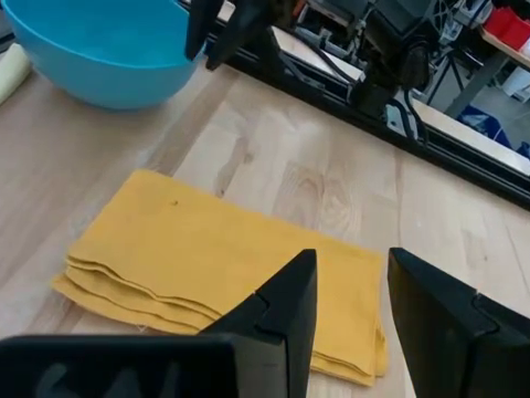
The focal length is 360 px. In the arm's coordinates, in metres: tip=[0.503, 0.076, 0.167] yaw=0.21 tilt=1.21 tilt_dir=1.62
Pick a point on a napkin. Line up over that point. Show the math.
Napkin: at (226, 275)
Going straight down, the gripper lands: below the picture
Offset right in the picture ≈ -0.018 m
Offset up in the picture ≈ 0.087 m
Picture right, in the arm's axes = (cos(yaw), sin(yaw)) = (cos(0.21), sin(0.21)) = (0.978, 0.208)
Picture up, in the arm's axes = (-sin(yaw), cos(yaw)) = (-0.208, 0.978)
Move = offset right × picture right + offset up × picture up = -0.018 × (0.978, 0.208) + 0.087 × (-0.208, 0.978) = (-0.036, 0.081) m
Goal = tip + move = (0.503, 0.076) + (-0.036, 0.081) = (0.467, 0.157) m
Length of the move = √((-0.036)² + 0.081²) = 0.089 m
Lined up before moving (within 0.02 m)? 0.089 ≥ 0.02, so no
